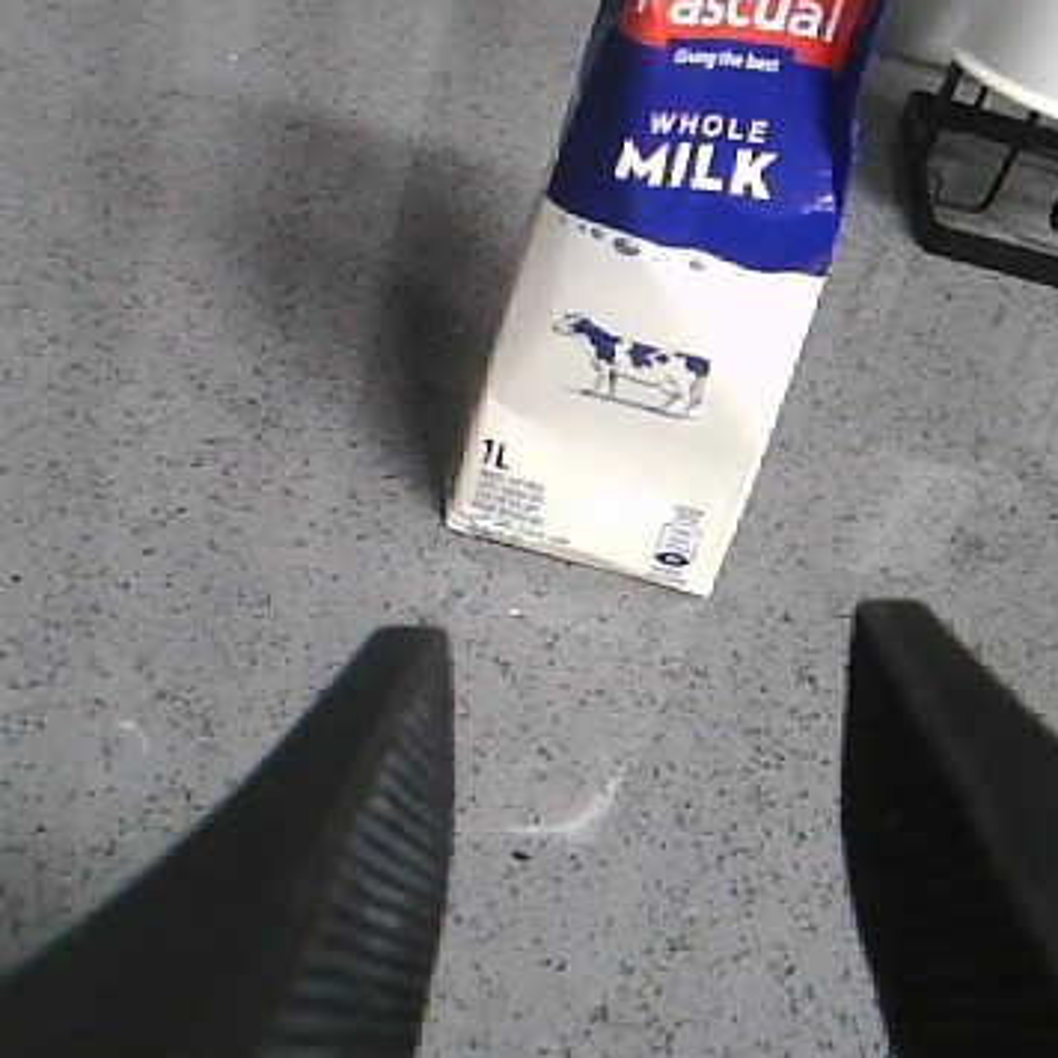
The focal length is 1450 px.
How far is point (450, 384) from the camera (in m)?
0.430
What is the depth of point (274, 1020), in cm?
6.8
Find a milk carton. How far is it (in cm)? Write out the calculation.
Pixel: (685, 224)
Endpoints: (568, 122), (842, 202)
Span in pixels = sqrt((842 - 568)^2 + (202 - 122)^2) = 285 px
Actual span ≈ 6.3 cm
Depth = focal length * actual span / span in pixels = 1450 * 6.3 / 285 = 32.1 cm
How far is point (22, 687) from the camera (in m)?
0.310
